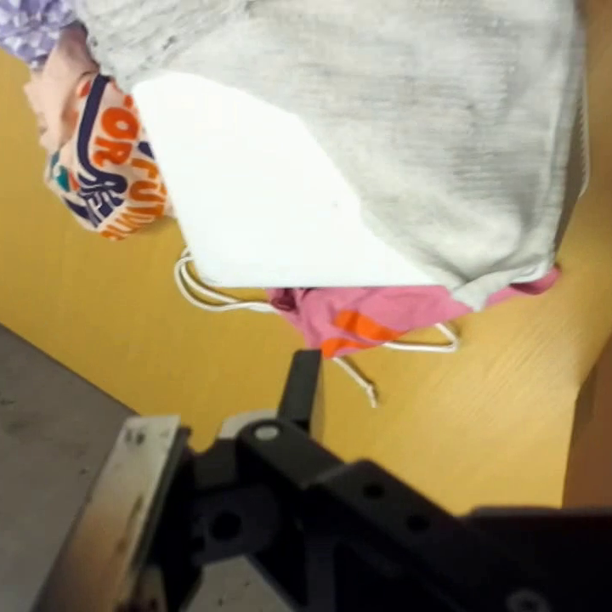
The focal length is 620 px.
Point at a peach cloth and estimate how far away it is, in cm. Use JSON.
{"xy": [114, 156], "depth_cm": 55.7}
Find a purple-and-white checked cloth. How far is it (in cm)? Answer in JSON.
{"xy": [19, 26], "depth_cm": 52.2}
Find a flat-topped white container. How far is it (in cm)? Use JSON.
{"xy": [250, 186], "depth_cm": 41.8}
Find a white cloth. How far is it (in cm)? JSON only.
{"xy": [454, 127], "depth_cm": 33.5}
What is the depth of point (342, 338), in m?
0.61
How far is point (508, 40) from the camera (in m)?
0.31
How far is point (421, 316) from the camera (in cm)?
57.5
